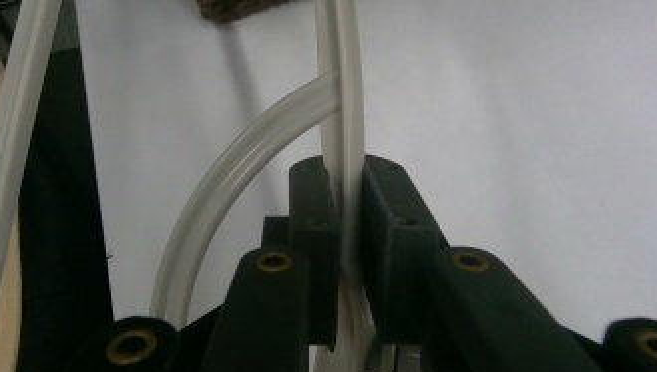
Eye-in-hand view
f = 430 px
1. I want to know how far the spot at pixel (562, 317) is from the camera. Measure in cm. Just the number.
19.6
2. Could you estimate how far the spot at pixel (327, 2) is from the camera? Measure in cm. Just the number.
9.2
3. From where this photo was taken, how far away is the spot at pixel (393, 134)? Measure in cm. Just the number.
22.3
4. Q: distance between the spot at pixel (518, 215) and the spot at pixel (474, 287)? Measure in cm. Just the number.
15.8
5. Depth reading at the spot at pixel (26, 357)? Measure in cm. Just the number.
23.4
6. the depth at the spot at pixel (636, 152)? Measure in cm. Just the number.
21.5
